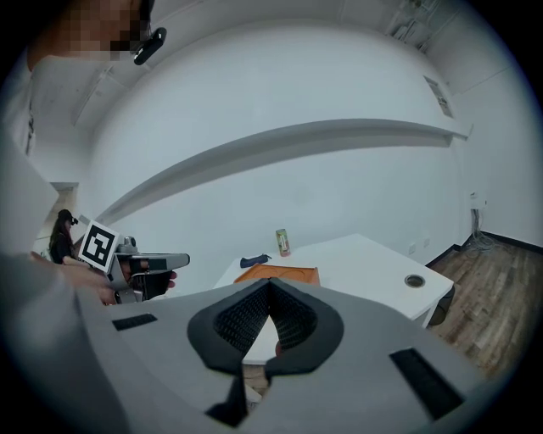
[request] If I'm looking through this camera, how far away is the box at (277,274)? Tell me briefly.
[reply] The box at (277,274) appears at a camera distance of 0.409 metres.
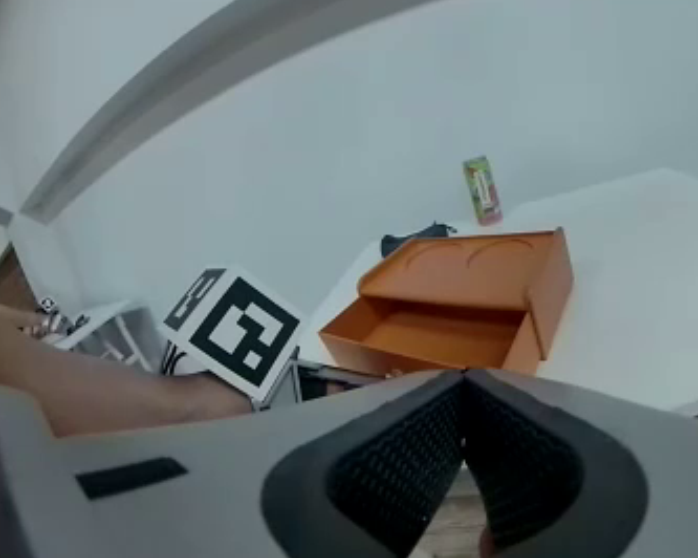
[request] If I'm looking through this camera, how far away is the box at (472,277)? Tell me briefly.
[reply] The box at (472,277) appears at a camera distance of 0.348 metres.
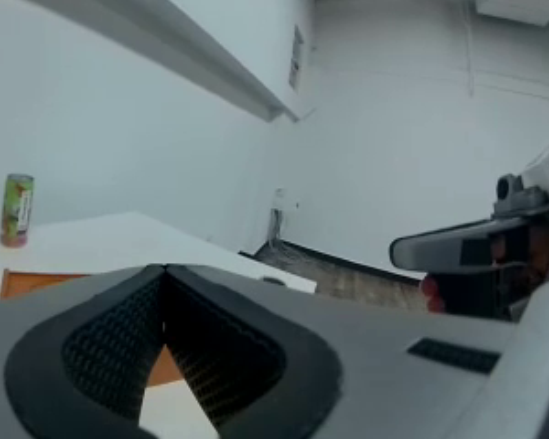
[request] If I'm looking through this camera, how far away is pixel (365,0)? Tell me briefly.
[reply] Pixel (365,0) appears at a camera distance of 2.574 metres.
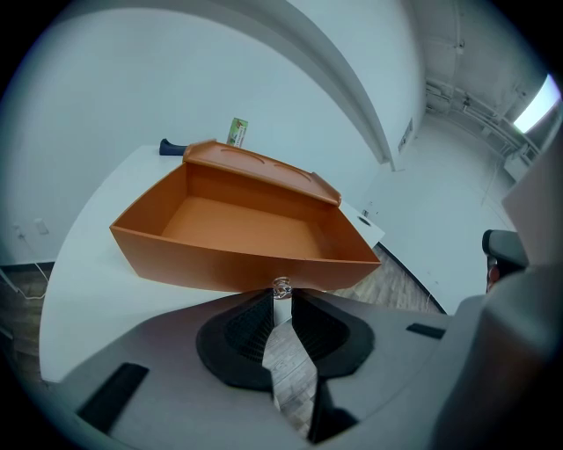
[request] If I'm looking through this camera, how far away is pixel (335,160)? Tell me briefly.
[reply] Pixel (335,160) appears at a camera distance of 1.082 metres.
